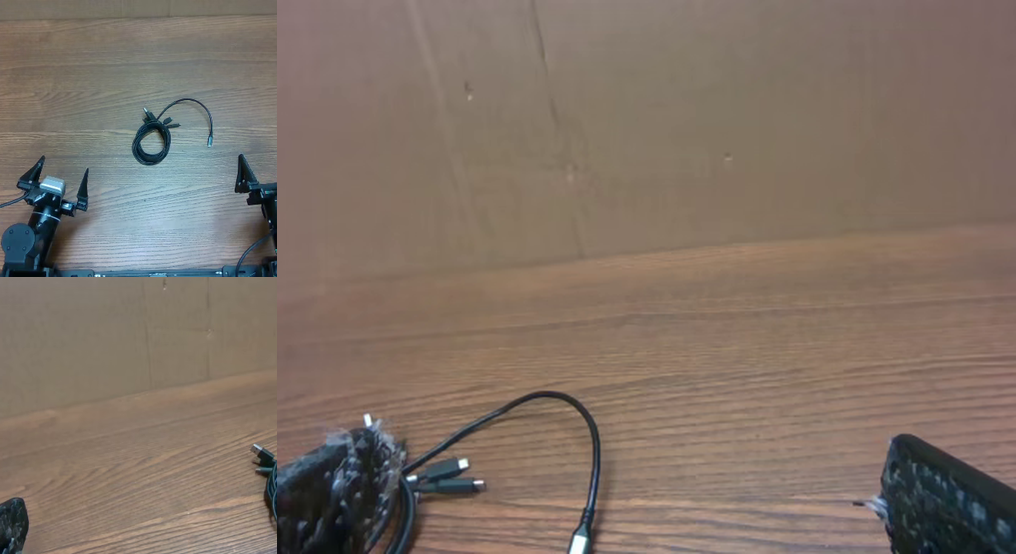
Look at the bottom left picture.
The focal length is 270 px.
What's the distance to the brown cardboard wall located at column 145, row 336 from the camera position? Reply in plain English.
=> In camera coordinates, the brown cardboard wall located at column 145, row 336 has a depth of 587 mm.
Find the real distance, not the image one, between the spot at column 108, row 512 and the brown cardboard wall located at column 145, row 336. Reply in plain English.
=> Taking depth into account, the spot at column 108, row 512 and the brown cardboard wall located at column 145, row 336 are 392 mm apart.
How far is the spot at column 178, row 479 from me, looking through this camera? Reply in plain English.
=> In this image, the depth of the spot at column 178, row 479 is roughly 359 mm.
